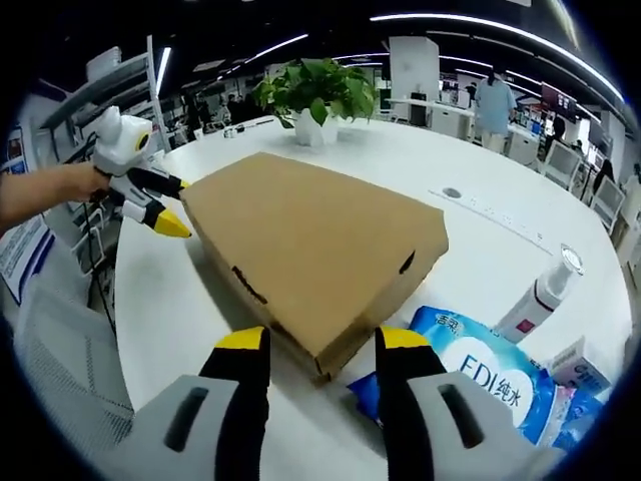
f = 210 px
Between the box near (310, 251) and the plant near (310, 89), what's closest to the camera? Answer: the box
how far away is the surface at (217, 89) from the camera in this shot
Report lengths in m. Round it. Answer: 4.53 m
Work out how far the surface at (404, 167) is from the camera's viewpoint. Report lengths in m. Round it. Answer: 0.46 m
